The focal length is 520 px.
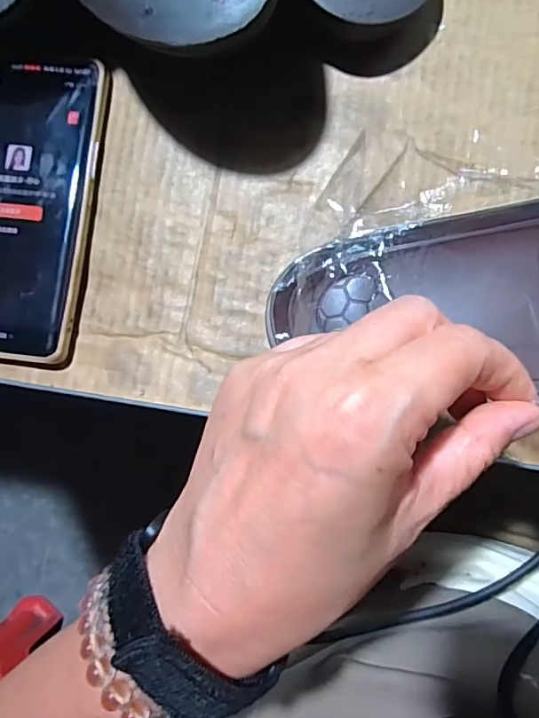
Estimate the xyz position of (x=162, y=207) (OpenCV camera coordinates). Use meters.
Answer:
(-0.055, -0.082, 0.293)

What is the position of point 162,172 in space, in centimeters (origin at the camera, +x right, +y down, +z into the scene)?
(-5.5, -10.1, 29.4)

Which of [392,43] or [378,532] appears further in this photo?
[392,43]

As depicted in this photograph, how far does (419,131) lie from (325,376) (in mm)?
192

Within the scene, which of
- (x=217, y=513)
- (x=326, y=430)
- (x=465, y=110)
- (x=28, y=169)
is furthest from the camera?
(x=28, y=169)

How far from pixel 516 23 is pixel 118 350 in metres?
0.273

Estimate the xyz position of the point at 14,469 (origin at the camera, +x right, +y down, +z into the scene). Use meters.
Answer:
(-0.541, 0.242, 1.217)

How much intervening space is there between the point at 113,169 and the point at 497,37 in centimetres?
21.7

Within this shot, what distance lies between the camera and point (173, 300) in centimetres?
28.9

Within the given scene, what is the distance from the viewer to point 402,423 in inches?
5.04

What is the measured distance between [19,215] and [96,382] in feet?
0.318

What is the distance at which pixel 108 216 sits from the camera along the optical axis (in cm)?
29.9

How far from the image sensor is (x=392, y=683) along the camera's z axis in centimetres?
24.6

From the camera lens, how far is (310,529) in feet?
0.438

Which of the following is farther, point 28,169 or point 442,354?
point 28,169

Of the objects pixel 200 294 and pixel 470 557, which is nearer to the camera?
pixel 200 294

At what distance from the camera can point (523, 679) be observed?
0.783 feet

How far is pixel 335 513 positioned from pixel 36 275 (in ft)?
0.723

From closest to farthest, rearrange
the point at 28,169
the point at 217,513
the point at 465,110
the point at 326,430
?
the point at 326,430 < the point at 217,513 < the point at 465,110 < the point at 28,169

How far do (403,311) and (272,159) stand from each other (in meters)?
0.162

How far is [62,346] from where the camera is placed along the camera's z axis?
290 millimetres

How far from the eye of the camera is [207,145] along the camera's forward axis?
0.951 ft

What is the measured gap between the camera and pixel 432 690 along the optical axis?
0.237 metres
